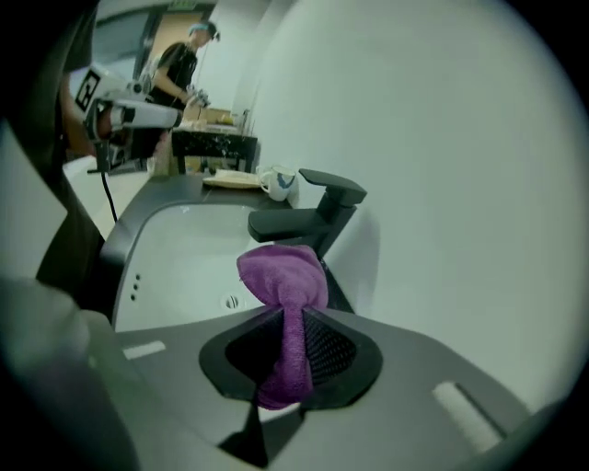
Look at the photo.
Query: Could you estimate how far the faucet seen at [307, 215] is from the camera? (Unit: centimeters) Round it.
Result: 19 cm.
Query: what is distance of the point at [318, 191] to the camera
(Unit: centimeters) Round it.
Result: 32 cm.
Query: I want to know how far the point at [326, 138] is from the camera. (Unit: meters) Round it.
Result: 0.28 m.
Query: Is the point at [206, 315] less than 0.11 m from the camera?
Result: No.
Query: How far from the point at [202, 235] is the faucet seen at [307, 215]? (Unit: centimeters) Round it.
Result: 32 cm.
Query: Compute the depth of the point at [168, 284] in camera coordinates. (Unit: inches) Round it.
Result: 11 in.
